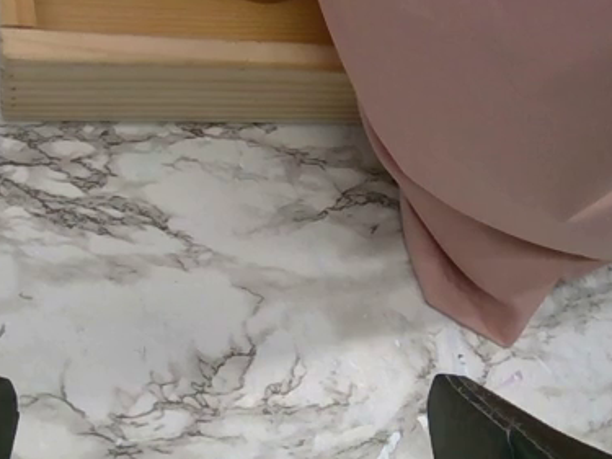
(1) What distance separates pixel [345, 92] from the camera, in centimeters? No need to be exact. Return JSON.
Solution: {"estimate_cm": 40}
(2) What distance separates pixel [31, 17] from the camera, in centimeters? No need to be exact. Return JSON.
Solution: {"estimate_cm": 32}
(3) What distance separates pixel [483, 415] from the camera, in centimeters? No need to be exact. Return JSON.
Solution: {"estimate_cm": 12}
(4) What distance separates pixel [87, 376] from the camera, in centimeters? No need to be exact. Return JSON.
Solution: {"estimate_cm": 31}
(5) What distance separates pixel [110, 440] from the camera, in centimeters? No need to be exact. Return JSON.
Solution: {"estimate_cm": 31}
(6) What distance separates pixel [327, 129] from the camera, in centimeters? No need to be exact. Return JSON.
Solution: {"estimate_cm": 42}
